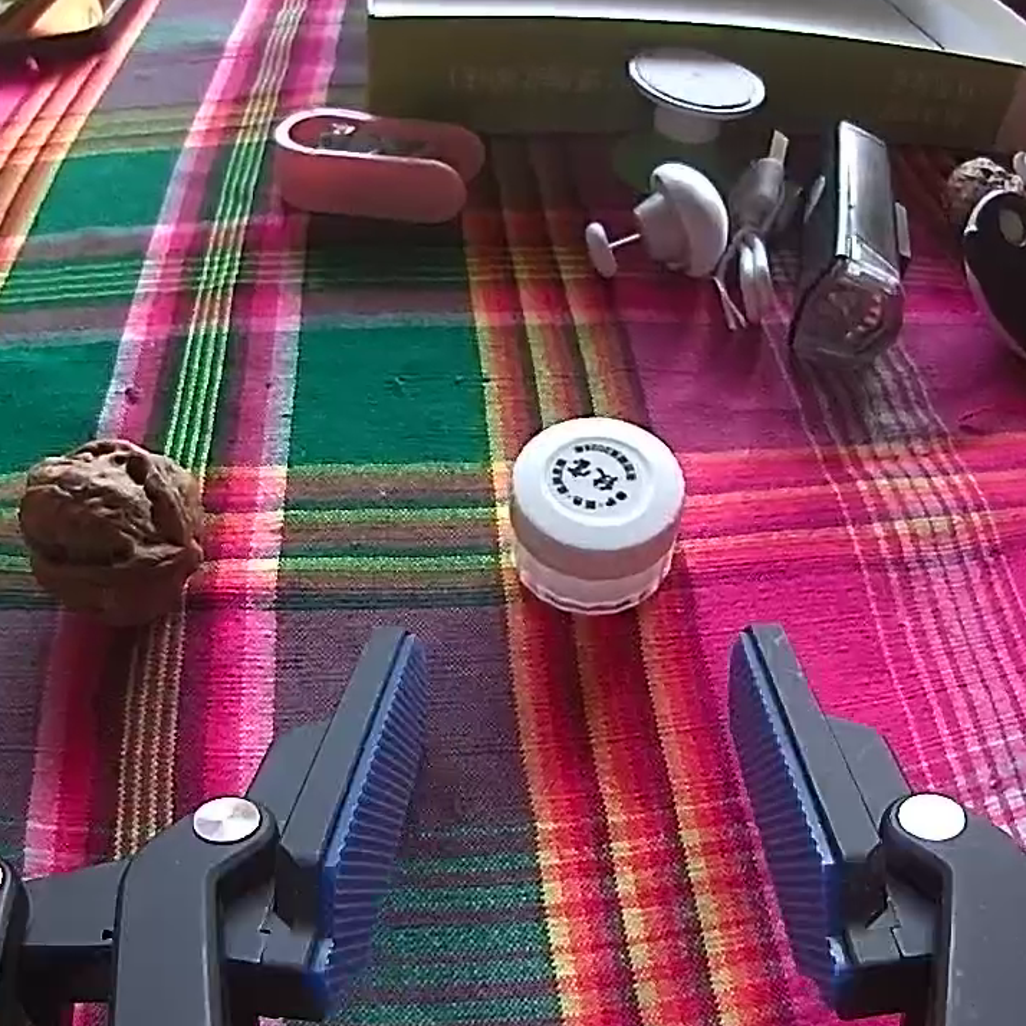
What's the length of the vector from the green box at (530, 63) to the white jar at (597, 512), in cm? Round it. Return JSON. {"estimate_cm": 14}
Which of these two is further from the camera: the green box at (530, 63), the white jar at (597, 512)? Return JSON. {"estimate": "green box"}
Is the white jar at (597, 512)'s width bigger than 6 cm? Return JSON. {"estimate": false}
